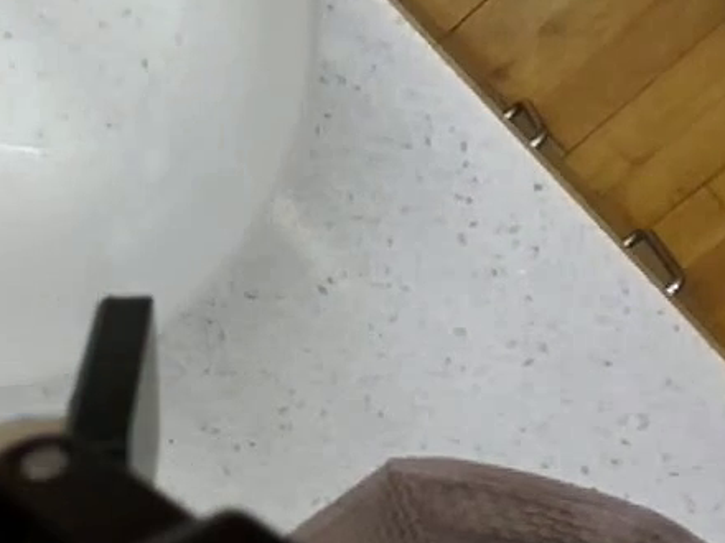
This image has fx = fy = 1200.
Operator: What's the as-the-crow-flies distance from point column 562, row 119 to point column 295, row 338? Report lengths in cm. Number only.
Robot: 93.1
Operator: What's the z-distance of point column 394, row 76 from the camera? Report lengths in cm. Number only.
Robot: 37.4
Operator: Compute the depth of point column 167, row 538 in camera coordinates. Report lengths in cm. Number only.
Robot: 9.8
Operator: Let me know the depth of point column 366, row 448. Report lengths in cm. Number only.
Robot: 41.0
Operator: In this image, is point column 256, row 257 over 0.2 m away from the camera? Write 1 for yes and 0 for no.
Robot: 1
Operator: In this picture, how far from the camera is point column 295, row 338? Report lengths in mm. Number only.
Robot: 399
